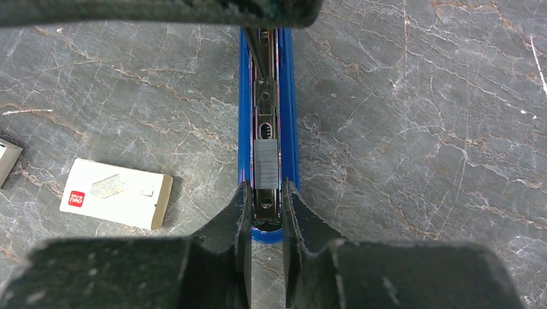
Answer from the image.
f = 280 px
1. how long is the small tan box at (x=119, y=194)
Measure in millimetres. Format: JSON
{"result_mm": 57}
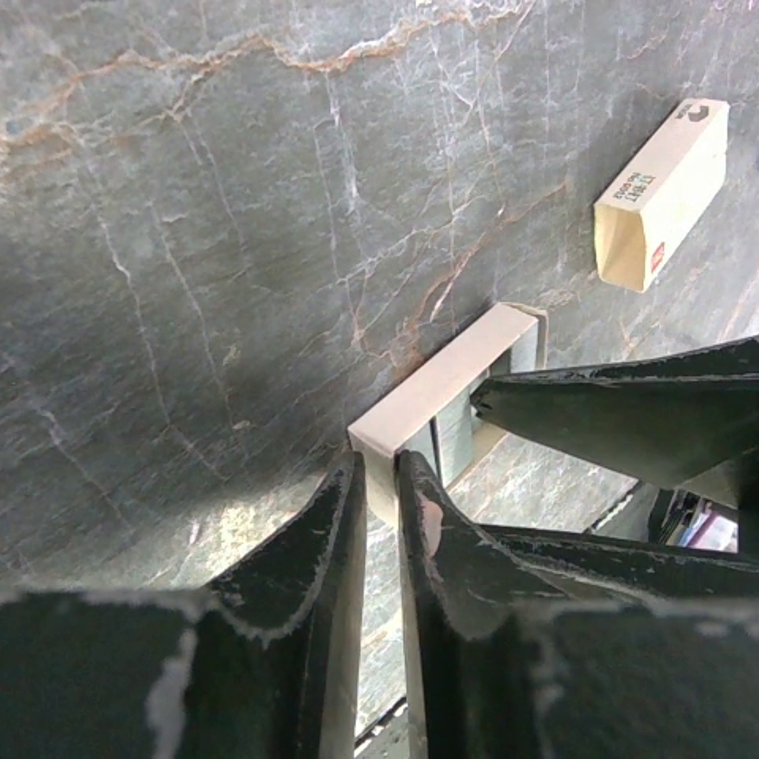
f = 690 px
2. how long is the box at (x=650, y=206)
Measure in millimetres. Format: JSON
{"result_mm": 62}
